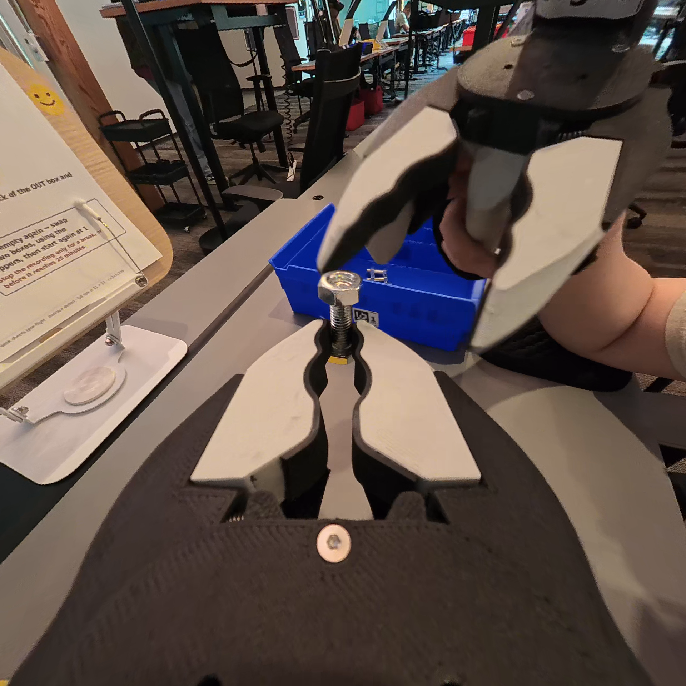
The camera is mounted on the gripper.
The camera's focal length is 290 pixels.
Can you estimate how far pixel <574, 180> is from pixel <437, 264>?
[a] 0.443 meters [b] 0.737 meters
a

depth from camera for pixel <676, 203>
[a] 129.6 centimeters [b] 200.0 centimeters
b

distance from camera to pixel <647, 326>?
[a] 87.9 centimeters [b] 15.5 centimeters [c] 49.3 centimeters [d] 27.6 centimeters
d

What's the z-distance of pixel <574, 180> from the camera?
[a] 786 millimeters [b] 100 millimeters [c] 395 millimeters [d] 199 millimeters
b

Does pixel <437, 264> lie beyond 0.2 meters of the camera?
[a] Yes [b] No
a

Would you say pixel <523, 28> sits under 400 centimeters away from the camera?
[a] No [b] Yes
b

